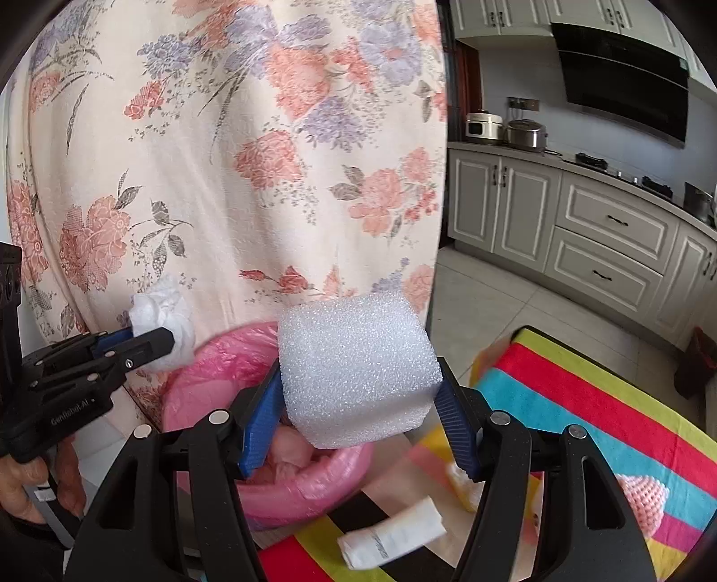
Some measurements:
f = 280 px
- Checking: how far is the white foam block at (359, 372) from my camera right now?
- approximately 104 mm
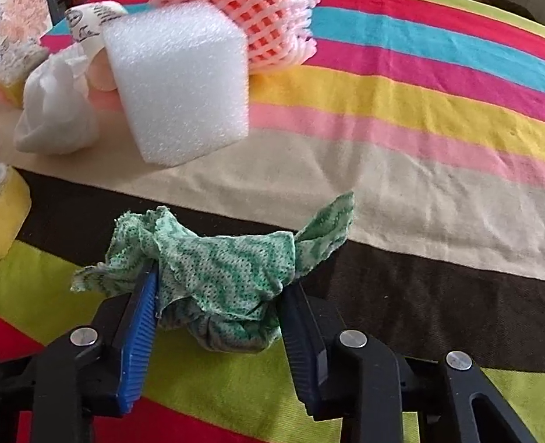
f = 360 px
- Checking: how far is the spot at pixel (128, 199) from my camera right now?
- approximately 172 mm
